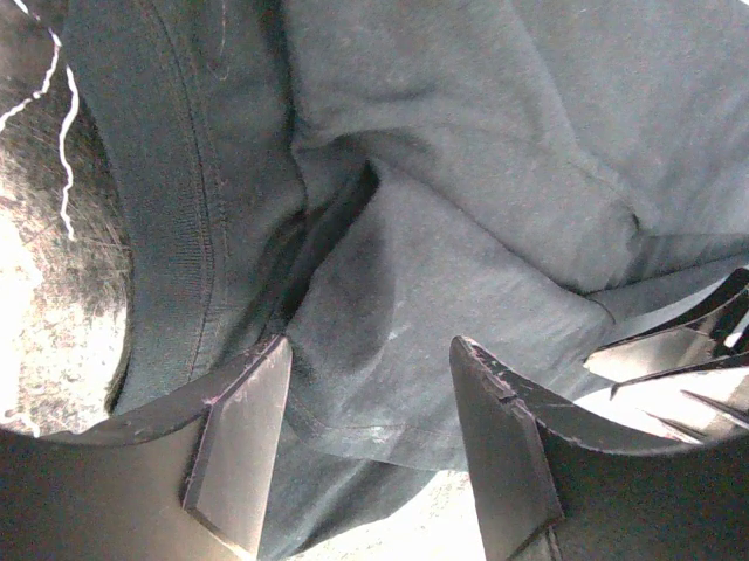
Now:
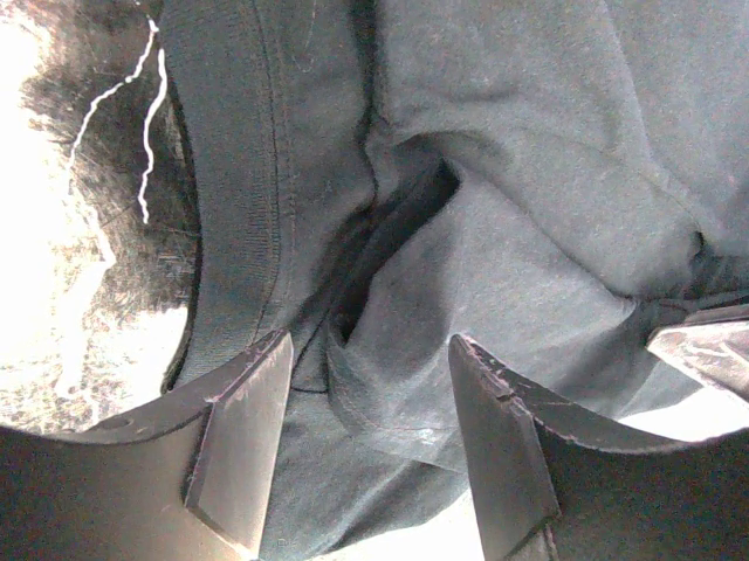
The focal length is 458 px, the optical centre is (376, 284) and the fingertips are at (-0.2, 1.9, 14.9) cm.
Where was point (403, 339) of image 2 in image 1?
[346, 336]
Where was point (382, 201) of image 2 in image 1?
[313, 203]
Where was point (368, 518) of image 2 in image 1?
[332, 516]
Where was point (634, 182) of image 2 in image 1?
[565, 170]
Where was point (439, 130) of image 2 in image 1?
[360, 130]
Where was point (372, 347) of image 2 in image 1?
[316, 344]
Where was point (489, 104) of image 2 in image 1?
[408, 102]
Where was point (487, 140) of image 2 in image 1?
[412, 137]
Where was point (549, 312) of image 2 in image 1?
[491, 306]
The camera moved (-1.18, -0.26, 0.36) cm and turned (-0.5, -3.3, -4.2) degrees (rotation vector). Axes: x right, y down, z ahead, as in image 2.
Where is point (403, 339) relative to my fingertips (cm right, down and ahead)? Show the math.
Match in image 1: (346, 336)
Lens distortion: small
Corrected for the turn = (346, 336) rotated by (0.5, 3.3, 4.2) degrees = (369, 330)
Parallax in x = 369 - 403 = -34 px
Pixels from centre = 369 - 376 = -7 px
Depth = (focal length * move right - pixels from centre * move ahead) / parallax = (458 * (-1.18) - (-7) * 0.36) / (-34) = (-540.44 - (-2.52)) / (-34) = -537.92 / (-34) = 15.8 cm
Right of the camera = (x - centre x) * depth / focal length = (403 - 376) * 15.8 / 458 = 0.9 cm
Down from the camera = (y - centre y) * depth / focal length = (339 - 284) * 15.8 / 458 = 1.9 cm
From the fingertips = (right, down, depth) - fingertips = (0.9, 1.9, 15.8) - (-0.2, 1.9, 14.9) = (1.1, 0.0, 0.9) cm
Between the fingers? maybe
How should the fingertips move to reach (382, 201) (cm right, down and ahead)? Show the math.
Match in image 1: (313, 203)
Lens distortion: small
Corrected for the turn = (313, 203) rotated by (0.5, 3.3, 4.2) degrees = (346, 196)
Parallax in x = 346 - 382 = -36 px
Pixels from centre = 346 - 376 = -30 px
Depth = (focal length * move right - pixels from centre * move ahead) / parallax = (458 * (-1.18) - (-30) * 0.36) / (-36) = (-540.44 - (-10.8)) / (-36) = -529.64 / (-36) = 14.7 cm
Right of the camera = (x - centre x) * depth / focal length = (382 - 376) * 14.7 / 458 = 0.2 cm
Down from the camera = (y - centre y) * depth / focal length = (201 - 284) * 14.7 / 458 = -2.7 cm
From the fingertips = (right, down, depth) - fingertips = (0.2, -2.7, 14.7) - (-0.2, 1.9, 14.9) = (0.4, -4.6, -0.2) cm
Between the fingers? no
